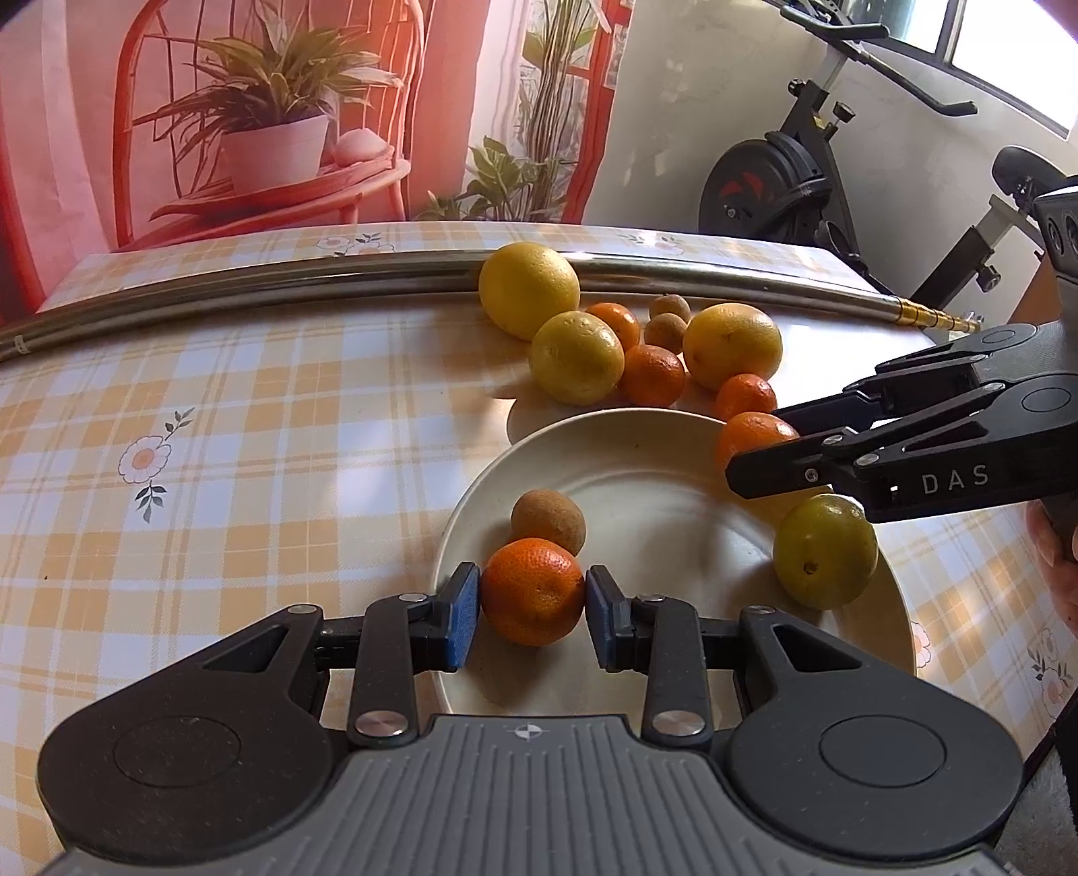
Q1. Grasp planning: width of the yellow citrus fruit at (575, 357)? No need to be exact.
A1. around 0.05 meters

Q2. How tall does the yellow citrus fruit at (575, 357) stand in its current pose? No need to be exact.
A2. around 0.04 meters

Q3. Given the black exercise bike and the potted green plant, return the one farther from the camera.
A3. the black exercise bike

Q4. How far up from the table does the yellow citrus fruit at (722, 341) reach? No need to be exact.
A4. around 0.05 meters

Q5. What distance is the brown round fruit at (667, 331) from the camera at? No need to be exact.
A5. around 0.29 meters

